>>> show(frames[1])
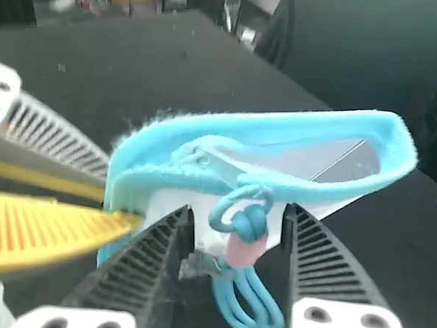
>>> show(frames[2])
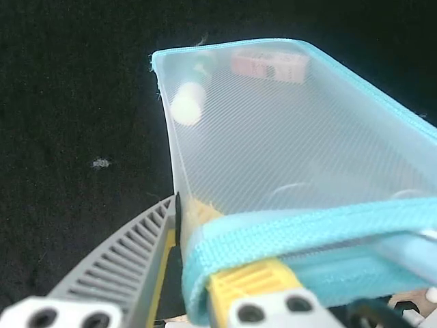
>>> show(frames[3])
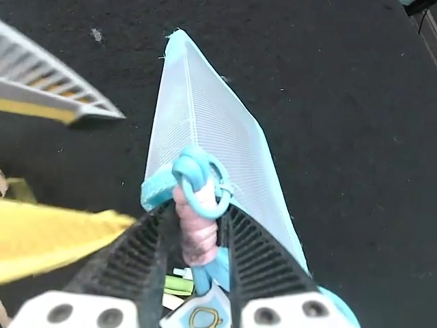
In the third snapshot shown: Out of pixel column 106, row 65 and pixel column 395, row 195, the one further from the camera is pixel column 395, row 195.
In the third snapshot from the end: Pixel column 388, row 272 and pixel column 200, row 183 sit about 11 in from each other.
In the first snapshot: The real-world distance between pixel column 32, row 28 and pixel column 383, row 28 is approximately 25 in.
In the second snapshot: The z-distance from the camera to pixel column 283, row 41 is 10 in.
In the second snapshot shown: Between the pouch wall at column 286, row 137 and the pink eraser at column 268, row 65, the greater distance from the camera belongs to the pink eraser.
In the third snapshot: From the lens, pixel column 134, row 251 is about 4 in away.
